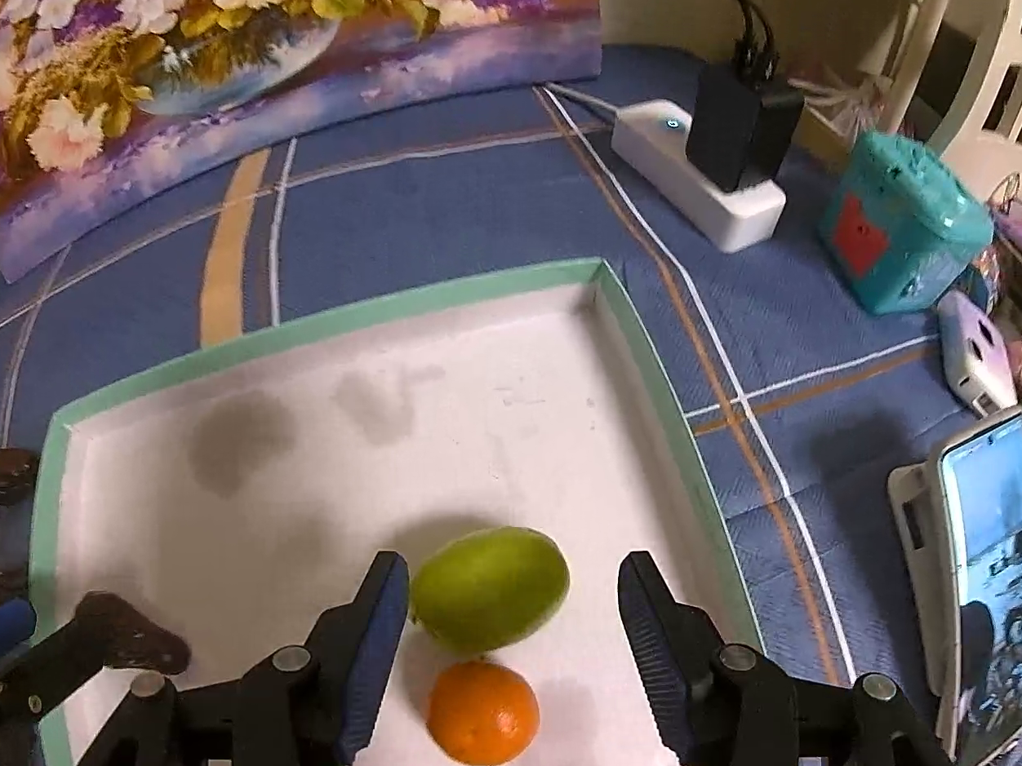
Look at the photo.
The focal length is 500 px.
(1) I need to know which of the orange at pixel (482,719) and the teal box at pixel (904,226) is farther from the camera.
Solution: the teal box
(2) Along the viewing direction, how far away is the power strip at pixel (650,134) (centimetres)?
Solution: 25.1 centimetres
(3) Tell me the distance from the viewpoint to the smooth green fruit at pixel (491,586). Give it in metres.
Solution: 0.142 metres
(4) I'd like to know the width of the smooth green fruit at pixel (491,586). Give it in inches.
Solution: 1.9 inches
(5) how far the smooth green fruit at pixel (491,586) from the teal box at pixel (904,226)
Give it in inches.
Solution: 10.0 inches
